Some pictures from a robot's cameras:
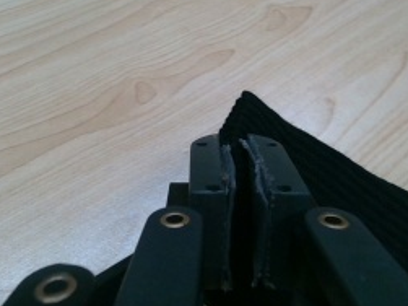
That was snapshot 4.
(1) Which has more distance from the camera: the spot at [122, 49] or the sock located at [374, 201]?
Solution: The spot at [122, 49] lies farther out.
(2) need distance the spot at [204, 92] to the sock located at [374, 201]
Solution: 0.096 meters or so.
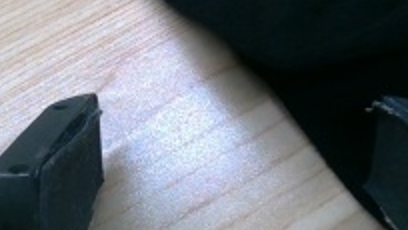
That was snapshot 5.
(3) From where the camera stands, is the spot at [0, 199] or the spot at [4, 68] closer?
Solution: The spot at [0, 199] sits closer.
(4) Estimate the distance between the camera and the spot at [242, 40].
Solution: About 0.110 meters.
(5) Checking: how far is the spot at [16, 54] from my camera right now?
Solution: It's 0.122 meters away.
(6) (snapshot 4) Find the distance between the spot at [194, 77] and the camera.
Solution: Close to 0.190 meters.
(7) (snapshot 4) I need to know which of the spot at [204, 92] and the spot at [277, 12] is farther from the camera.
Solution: The spot at [277, 12], by depth.
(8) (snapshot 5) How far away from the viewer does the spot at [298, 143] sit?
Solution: 0.109 meters, roughly.
